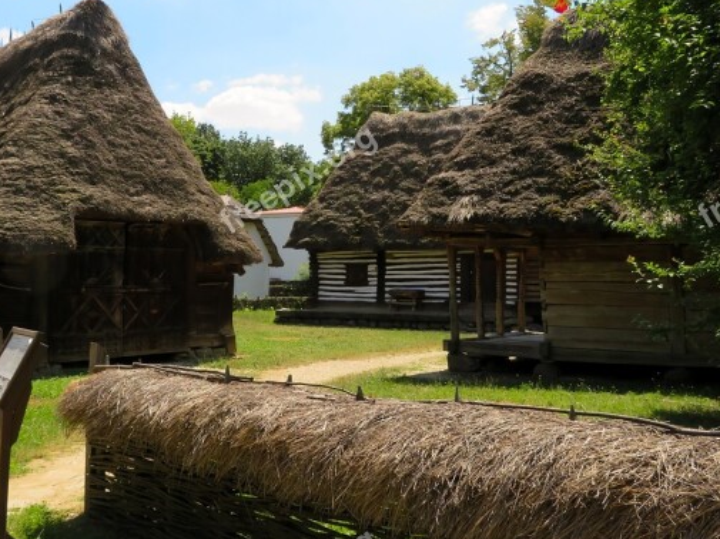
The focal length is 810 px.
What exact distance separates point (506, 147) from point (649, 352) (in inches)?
159

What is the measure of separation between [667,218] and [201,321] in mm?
9185

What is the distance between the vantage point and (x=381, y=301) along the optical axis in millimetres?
25780

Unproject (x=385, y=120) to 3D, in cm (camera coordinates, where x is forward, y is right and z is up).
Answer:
(2796, 89, 518)

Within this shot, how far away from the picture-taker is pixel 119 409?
17.7 feet

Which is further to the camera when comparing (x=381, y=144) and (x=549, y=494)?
(x=381, y=144)

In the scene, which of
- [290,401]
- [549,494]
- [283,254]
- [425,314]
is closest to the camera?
[549,494]

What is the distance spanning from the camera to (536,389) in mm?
11497

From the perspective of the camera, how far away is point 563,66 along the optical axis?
14560 millimetres

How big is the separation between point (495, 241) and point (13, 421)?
9.95 meters

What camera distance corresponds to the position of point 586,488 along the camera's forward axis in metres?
3.13

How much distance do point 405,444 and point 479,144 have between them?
36.2 ft

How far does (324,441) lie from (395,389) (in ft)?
24.5

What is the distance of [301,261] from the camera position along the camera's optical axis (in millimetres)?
41704

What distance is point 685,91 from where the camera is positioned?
21.5 feet

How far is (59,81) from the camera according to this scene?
14879 mm

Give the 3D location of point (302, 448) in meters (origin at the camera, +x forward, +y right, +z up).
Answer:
(4.11, -0.29, -0.89)

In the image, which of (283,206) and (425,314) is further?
(283,206)

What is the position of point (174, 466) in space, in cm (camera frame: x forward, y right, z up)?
(512, -116, -124)

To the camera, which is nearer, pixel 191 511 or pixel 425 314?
pixel 191 511

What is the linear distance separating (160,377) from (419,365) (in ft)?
32.7

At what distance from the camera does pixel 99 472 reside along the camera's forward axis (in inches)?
236

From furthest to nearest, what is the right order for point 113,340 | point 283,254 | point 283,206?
point 283,206
point 283,254
point 113,340
